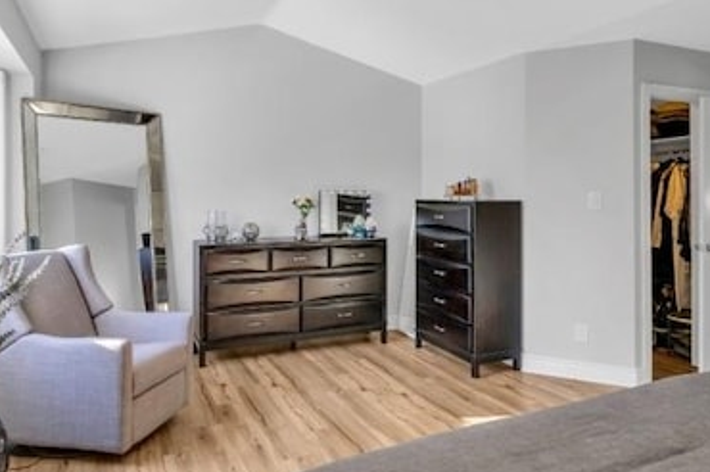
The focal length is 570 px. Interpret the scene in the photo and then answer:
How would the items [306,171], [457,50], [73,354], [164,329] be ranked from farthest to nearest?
[306,171], [457,50], [164,329], [73,354]

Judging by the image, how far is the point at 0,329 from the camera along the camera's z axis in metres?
2.71

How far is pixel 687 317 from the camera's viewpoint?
4336 millimetres

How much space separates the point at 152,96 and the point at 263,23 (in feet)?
3.56

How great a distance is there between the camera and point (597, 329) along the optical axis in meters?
3.72

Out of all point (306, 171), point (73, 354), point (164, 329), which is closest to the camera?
point (73, 354)

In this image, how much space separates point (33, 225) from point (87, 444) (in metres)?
1.87

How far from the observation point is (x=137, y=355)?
2.88 m

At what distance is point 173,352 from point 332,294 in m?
1.74

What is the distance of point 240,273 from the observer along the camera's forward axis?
14.0 ft

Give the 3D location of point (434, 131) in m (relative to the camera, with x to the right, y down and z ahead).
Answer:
(0.72, -0.95, 4.99)

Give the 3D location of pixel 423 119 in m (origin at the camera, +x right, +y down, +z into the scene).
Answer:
(0.64, -1.09, 5.16)

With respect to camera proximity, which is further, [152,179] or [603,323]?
[152,179]

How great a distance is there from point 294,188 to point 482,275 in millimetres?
1817

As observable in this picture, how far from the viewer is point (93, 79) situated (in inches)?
170

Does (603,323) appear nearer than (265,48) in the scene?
Yes

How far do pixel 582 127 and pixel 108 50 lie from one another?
354 centimetres

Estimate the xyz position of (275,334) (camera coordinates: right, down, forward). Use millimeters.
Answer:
(-586, 723, 4379)

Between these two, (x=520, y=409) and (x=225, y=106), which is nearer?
(x=520, y=409)

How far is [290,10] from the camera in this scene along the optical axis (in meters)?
4.24

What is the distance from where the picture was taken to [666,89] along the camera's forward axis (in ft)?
11.6

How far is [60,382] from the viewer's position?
8.62 ft

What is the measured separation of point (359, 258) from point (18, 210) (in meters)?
2.44
